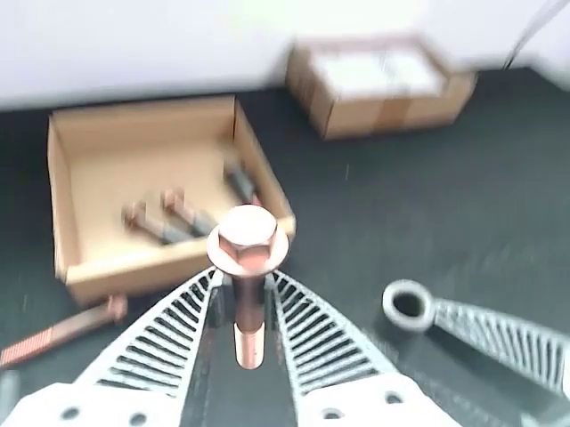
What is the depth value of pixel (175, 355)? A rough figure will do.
About 9 cm.
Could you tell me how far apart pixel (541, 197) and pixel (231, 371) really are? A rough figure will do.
About 38 cm.
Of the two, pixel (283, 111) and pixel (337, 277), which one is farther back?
Pixel (283, 111).
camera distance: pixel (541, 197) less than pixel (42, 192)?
No.
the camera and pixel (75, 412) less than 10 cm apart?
Yes.
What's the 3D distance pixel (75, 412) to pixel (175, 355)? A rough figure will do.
About 2 cm.
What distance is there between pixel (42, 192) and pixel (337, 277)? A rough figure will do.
About 25 cm.
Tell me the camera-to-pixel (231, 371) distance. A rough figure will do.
About 27 cm.
